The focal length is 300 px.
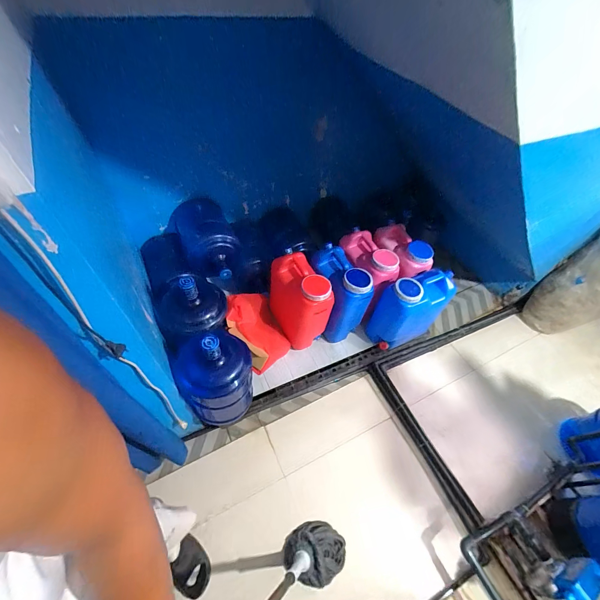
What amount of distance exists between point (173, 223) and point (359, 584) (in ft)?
5.577

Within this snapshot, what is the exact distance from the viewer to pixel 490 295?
75.24 inches

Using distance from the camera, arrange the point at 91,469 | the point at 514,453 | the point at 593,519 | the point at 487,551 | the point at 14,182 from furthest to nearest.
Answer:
the point at 514,453 > the point at 487,551 > the point at 593,519 > the point at 14,182 > the point at 91,469

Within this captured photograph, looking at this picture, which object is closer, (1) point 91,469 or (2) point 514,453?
(1) point 91,469

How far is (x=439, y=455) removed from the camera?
4.447 feet

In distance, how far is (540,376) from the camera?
65.06 inches

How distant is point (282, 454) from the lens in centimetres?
132.1

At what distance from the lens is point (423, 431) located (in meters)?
1.411

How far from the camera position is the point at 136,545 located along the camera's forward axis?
326 mm

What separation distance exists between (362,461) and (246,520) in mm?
533

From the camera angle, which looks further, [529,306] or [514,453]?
[529,306]

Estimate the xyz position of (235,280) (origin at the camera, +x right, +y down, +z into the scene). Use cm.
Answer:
(-32.2, -9.8, 148.7)

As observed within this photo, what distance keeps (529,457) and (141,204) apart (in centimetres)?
221.4

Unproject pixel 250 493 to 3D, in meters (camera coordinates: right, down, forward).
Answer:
(-0.202, 0.791, 1.226)

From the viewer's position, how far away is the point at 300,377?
1359 mm

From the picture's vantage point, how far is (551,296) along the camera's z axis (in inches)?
63.24

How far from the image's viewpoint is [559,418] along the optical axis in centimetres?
150.8

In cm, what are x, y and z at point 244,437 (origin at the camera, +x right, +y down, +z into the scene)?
(-25.0, 61.6, 134.4)

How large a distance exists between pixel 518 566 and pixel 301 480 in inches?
32.38

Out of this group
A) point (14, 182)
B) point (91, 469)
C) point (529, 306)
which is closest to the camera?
point (91, 469)

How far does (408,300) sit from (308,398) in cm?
67.8

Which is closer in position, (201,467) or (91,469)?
(91,469)

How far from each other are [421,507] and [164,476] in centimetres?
106.7
